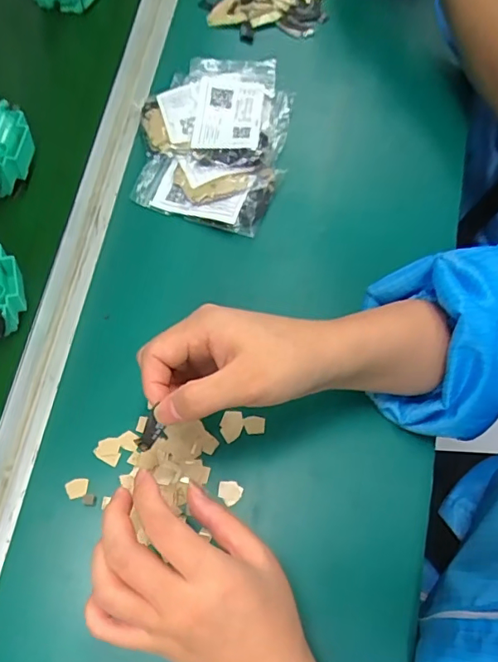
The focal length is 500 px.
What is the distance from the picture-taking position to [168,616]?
0.230 metres

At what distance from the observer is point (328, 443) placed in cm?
39.1

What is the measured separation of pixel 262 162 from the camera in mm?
507

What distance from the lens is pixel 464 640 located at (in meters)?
0.249

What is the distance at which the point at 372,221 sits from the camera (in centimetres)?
57.3

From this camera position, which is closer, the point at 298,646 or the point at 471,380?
the point at 298,646

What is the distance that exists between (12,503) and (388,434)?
29.7cm

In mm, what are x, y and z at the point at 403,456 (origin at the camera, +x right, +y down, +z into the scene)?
(120, 105, 390)

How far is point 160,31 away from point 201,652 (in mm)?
576

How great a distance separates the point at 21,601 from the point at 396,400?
31.9 centimetres

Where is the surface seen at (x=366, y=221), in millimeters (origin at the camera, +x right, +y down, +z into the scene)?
(115, -94, 571)

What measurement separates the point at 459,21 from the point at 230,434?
0.423 meters

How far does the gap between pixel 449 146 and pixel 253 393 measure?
40.8 centimetres

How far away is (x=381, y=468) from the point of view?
385 mm

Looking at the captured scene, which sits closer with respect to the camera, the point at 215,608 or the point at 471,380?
the point at 215,608

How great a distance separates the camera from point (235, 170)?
497 millimetres

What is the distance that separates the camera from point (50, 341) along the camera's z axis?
416 millimetres

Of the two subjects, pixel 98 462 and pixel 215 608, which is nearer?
pixel 215 608

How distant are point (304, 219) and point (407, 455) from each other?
0.820ft

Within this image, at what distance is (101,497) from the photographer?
351mm

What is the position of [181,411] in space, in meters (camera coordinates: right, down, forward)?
(-0.041, 0.053, 0.295)
